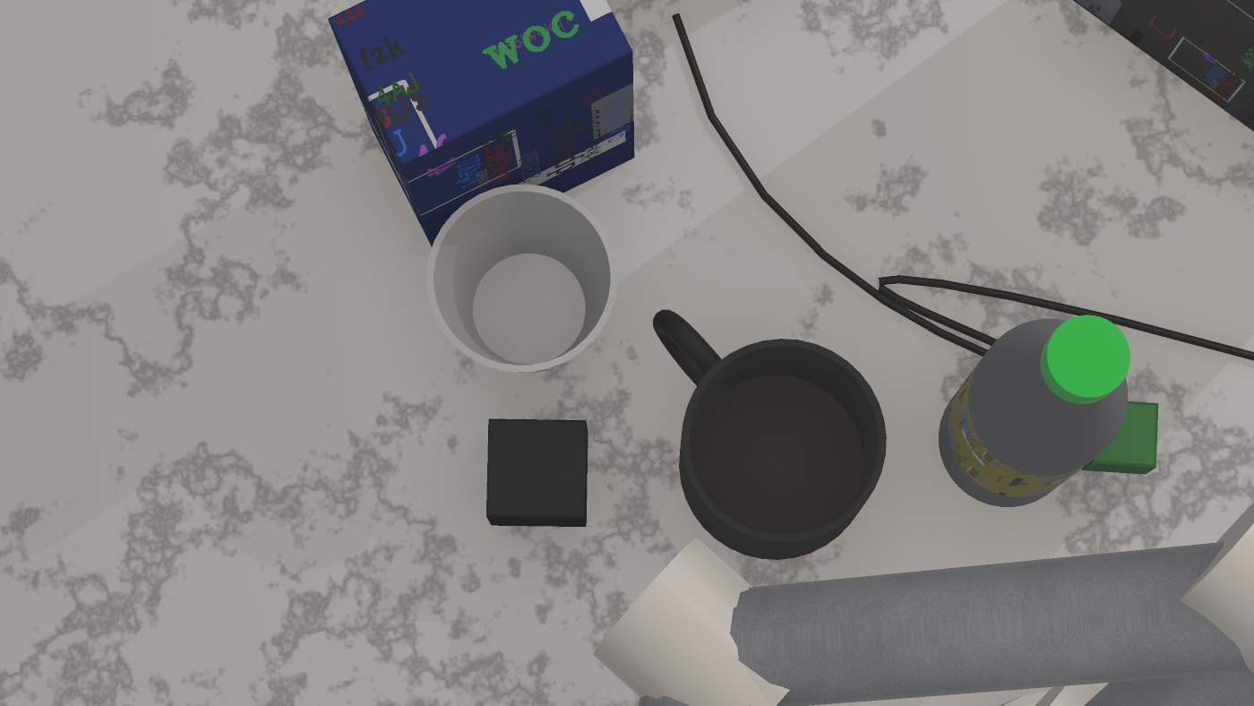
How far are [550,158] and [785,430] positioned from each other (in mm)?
164

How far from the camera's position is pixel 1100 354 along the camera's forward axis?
100.3 centimetres

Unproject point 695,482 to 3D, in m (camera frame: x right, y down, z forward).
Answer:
(0.028, 0.053, 1.146)

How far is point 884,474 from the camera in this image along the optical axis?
48.40 inches

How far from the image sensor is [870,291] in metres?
1.239

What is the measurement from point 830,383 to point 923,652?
22.7 centimetres

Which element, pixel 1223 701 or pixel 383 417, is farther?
pixel 383 417

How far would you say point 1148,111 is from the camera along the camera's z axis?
1.255 metres

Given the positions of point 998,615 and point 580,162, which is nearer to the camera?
point 998,615

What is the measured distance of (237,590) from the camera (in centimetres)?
122.3

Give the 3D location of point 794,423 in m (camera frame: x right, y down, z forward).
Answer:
(0.074, 0.031, 1.229)

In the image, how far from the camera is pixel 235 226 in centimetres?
124.9

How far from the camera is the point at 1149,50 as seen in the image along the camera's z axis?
1252 millimetres

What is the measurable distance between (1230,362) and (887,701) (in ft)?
0.703

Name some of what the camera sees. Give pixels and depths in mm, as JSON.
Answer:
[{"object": "mug", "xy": [774, 442], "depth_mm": 1228}]

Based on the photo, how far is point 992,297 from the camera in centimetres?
124.0

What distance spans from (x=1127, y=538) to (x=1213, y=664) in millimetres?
260
